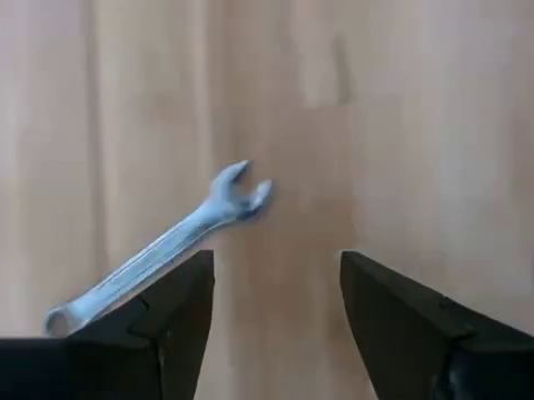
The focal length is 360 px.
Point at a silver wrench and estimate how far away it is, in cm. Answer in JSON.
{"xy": [161, 247], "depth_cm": 14.5}
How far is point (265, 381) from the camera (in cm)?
13.6
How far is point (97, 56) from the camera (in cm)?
15.6
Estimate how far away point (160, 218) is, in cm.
14.7
